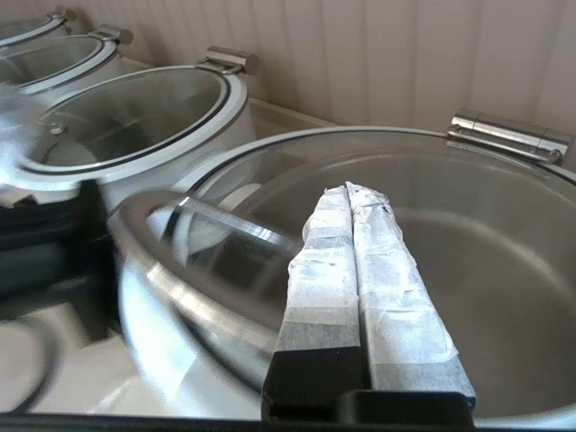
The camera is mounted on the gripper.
How far away from the viewer does point x=543, y=96 sit?
A. 387 mm B. 219 mm
=> A.
How far away from the viewer does point x=56, y=69 sit?
A. 1600 mm B. 902 mm
=> B.
How far away from the viewer does point x=112, y=381 sit?
A. 803 mm B. 169 mm C. 369 mm D. 78 mm
=> C.
How far away from the viewer does point x=63, y=265 sit?
A. 412 mm B. 251 mm
=> B.
How far away from the viewer does point x=352, y=30 sit?
A. 1512 mm B. 525 mm C. 891 mm
=> B.
How far away from the viewer does point x=158, y=171 sit?
A. 289 mm B. 453 mm
=> B.
